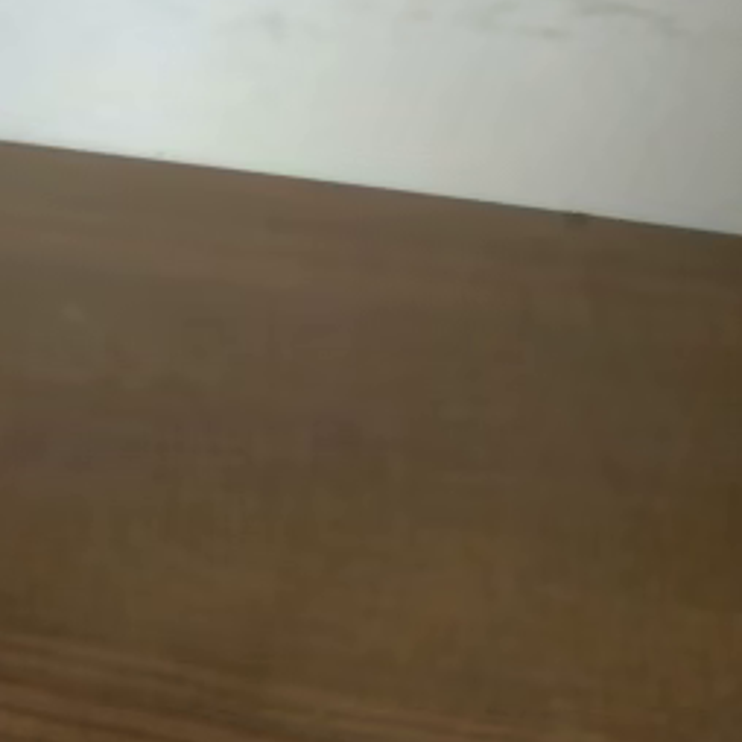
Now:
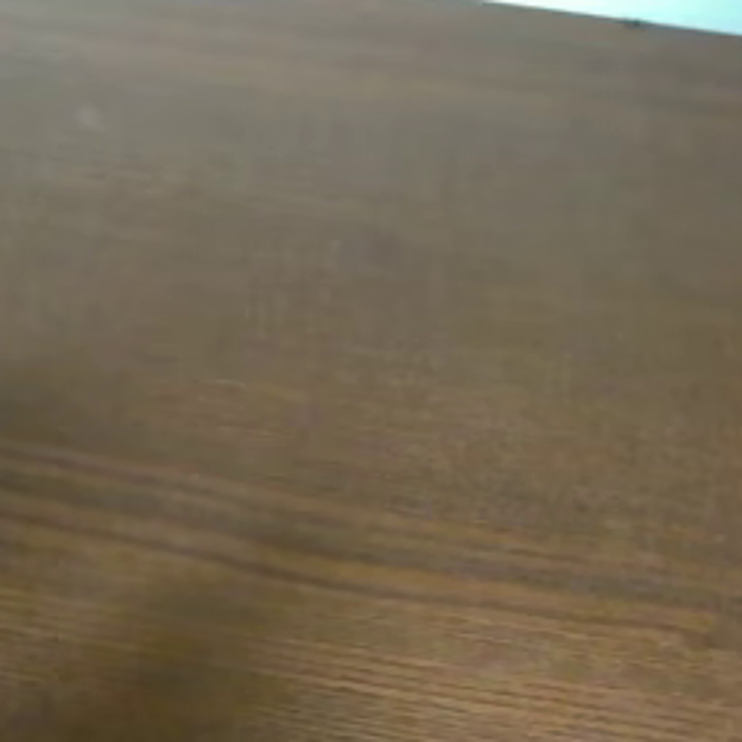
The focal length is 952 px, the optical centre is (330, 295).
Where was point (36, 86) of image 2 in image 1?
[25, 281]
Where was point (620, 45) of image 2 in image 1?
[564, 237]
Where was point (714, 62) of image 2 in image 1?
[650, 252]
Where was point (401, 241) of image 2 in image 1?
[362, 429]
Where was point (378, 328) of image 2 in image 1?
[340, 515]
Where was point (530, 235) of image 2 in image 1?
[481, 422]
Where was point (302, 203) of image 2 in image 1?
[271, 393]
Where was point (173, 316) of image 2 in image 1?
[150, 506]
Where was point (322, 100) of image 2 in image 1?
[290, 293]
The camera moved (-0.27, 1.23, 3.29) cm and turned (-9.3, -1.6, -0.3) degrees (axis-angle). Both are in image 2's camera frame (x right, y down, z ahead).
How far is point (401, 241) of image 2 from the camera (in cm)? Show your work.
In image 1: (362, 429)
Lens distortion: small
Corrected for the turn = (362, 429) rotated by (9.3, 1.6, 0.3) degrees = (388, 274)
Parallax in y = 274 - 241 = 33 px
Pixels from centre = 274 - 295 = -21 px
Depth = (focal length * move down - pixels from centre * move ahead) / parallax = (952 * 1.23 - (-21) * 3.29) / 33 = (1170.96 - (-69.09)) / 33 = 1240.05 / 33 = 37.6 cm
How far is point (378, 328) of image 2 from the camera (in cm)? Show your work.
In image 1: (340, 515)
Lens distortion: small
Corrected for the turn = (340, 515) rotated by (9.3, 1.6, 0.3) degrees = (365, 357)
Parallax in y = 357 - 328 = 29 px
Pixels from centre = 357 - 295 = 62 px
Depth = (focal length * move down - pixels from centre * move ahead) / parallax = (952 * 1.23 - 62 * 3.29) / 29 = (1170.96 - 203.98) / 29 = 966.98 / 29 = 33.3 cm
